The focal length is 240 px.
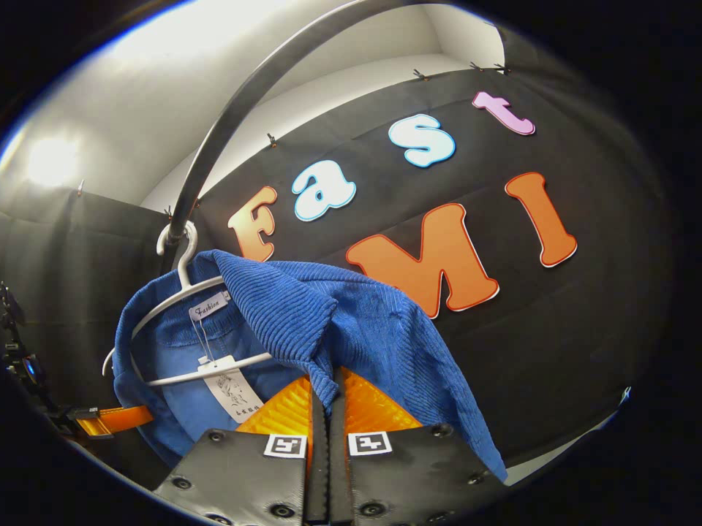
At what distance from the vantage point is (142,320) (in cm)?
19.0

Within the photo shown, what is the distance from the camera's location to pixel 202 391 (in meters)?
0.18

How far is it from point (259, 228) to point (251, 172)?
0.38 m

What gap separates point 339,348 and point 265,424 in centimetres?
8.1

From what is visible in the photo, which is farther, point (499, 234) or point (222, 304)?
point (499, 234)

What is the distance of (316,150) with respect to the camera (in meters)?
0.87

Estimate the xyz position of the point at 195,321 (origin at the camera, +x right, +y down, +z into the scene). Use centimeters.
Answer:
(-16.6, 7.3, 20.6)

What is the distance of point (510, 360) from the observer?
19.93 inches

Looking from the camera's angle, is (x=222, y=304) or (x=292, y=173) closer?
(x=222, y=304)

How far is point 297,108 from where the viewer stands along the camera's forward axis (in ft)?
5.10

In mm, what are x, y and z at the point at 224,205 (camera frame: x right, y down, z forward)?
(-586, -313, 953)

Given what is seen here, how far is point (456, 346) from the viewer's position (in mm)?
567

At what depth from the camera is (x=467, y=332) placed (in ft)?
1.85

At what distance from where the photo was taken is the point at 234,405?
0.582 ft

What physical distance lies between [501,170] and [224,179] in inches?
46.82

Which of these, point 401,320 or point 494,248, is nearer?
point 401,320

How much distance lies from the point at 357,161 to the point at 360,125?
23.3 cm

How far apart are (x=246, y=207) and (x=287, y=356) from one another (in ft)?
3.11

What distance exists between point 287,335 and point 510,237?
66.8 centimetres

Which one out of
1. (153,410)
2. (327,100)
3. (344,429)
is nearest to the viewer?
(344,429)

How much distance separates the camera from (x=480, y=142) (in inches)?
24.45

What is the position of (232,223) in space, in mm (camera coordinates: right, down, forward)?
(-510, -201, 910)

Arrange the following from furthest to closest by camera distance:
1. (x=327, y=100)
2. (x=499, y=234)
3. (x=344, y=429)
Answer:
1. (x=327, y=100)
2. (x=499, y=234)
3. (x=344, y=429)
